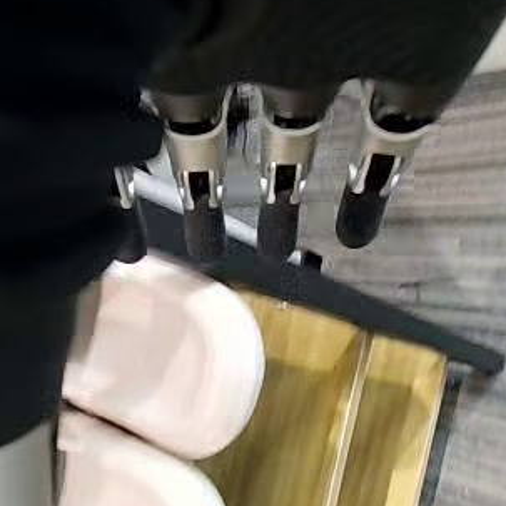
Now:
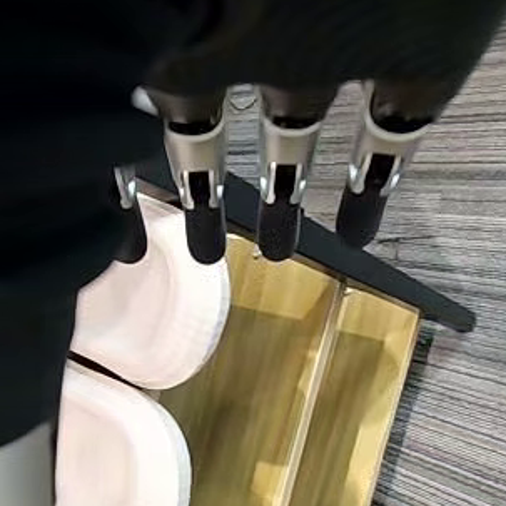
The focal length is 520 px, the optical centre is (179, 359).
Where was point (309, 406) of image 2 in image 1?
[343, 454]
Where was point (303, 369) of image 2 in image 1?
[333, 420]
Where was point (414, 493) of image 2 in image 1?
out of view
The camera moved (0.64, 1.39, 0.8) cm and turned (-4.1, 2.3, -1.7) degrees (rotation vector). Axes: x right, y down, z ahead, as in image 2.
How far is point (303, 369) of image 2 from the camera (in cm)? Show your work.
Same point in image 1: (333, 420)
Lens distortion: small
Without the rotation = (333, 420) rotated by (4.1, -2.3, 1.7) degrees = (308, 386)
Shift in y = 386 − 369 = 17 px
Pixels from centre = 386 − 359 = 27 px
Depth = (focal length × move down − pixels from centre × move ahead) / shift = (520 × 1.39 − 27 × 0.8) / 17 = (722.8 − 21.6) / 17 = 701.2 / 17 = 41.2 cm
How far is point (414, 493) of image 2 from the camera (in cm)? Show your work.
Same point in image 1: out of view, so can't triangulate
Estimated depth ≈ 61.7 cm
